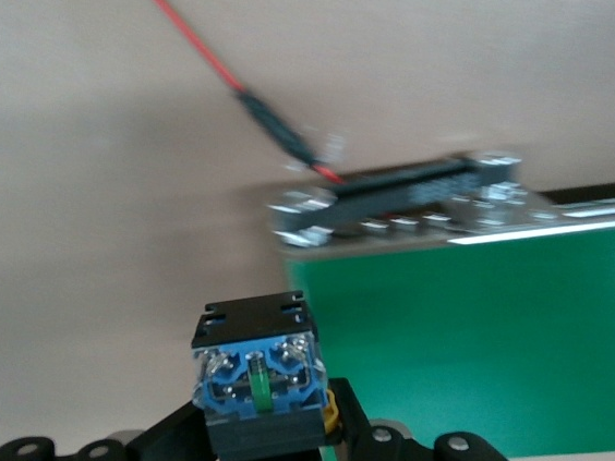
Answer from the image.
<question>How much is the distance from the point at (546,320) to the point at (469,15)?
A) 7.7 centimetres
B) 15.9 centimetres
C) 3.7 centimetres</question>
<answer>B</answer>
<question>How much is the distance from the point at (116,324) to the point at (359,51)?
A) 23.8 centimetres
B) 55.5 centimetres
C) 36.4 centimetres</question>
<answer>A</answer>
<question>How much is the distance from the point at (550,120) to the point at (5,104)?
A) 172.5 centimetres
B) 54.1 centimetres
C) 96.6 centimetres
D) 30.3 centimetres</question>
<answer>D</answer>
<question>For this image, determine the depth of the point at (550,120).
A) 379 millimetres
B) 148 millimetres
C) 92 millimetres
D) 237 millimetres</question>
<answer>D</answer>
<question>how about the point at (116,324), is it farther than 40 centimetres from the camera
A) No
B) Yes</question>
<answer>A</answer>
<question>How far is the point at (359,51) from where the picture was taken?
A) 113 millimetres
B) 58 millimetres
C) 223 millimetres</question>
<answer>C</answer>
